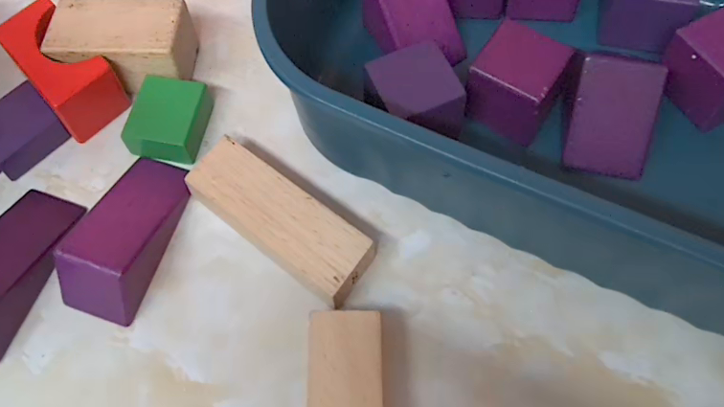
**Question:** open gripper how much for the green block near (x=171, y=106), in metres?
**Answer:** approximately 0.033 metres

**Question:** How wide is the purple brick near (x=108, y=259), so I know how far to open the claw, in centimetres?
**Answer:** approximately 3.3 centimetres

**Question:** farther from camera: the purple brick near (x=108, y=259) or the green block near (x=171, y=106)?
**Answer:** the green block

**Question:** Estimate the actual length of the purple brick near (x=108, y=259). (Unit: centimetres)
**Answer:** approximately 6.3 centimetres

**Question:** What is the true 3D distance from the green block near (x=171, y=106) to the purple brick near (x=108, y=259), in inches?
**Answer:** approximately 2.8 inches

